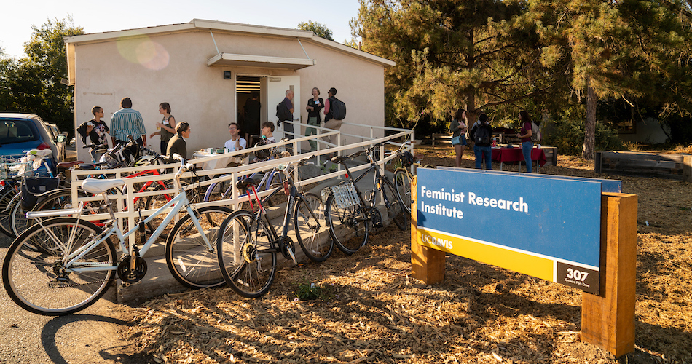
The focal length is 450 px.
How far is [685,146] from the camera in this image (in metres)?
21.0

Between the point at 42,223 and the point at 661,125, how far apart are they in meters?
28.1

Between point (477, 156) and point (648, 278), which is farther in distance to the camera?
point (477, 156)

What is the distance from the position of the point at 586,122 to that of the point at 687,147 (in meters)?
7.43

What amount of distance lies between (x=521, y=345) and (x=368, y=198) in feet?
10.6

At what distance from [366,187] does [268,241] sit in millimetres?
2336

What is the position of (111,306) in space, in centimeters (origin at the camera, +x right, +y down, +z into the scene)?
(-211, 112, 402)

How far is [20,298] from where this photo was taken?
11.9ft

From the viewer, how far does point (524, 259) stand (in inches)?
131

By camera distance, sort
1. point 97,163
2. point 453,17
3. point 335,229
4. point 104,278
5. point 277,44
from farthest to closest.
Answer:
point 453,17 > point 277,44 > point 97,163 > point 335,229 > point 104,278

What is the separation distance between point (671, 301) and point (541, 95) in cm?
1451

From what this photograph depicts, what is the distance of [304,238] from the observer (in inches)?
200

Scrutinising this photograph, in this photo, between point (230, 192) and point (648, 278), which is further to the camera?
point (230, 192)

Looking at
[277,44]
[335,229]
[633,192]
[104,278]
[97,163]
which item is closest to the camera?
[104,278]

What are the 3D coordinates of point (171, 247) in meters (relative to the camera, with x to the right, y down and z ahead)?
(-1.55, 0.59, 3.96)

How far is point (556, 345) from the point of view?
3.13 m

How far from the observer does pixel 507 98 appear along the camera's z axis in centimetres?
1944

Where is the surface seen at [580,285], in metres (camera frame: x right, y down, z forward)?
(1.58, 0.70, 3.01)

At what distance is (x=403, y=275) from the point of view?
4496 mm

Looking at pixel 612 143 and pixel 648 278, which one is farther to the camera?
pixel 612 143

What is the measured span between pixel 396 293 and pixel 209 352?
171cm

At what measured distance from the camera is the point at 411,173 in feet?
23.7

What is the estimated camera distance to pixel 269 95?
40.0 ft
